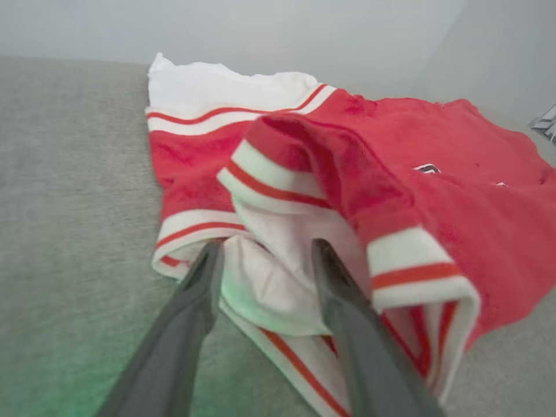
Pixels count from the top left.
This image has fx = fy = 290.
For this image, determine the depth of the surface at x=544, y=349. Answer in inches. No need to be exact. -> around 7 inches
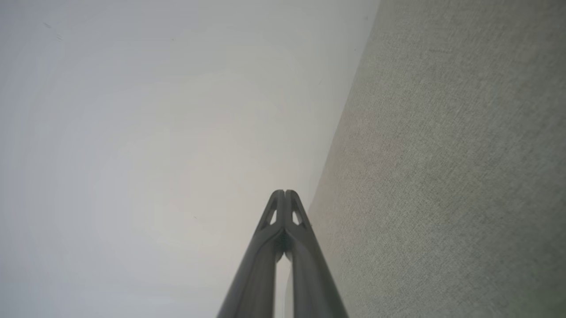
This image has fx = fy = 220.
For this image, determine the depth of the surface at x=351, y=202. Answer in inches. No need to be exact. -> around 11 inches
